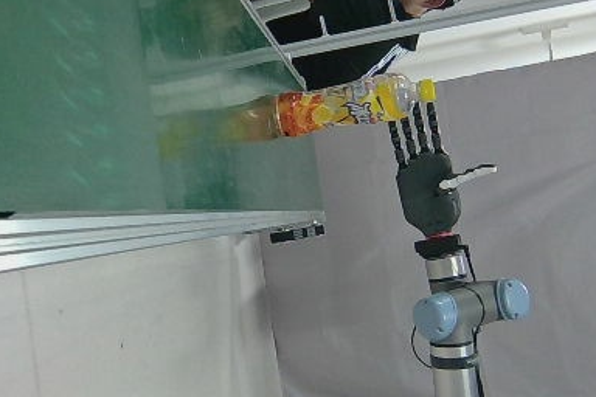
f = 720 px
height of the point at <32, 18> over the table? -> about 0.000 m
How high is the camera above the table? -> about 0.129 m
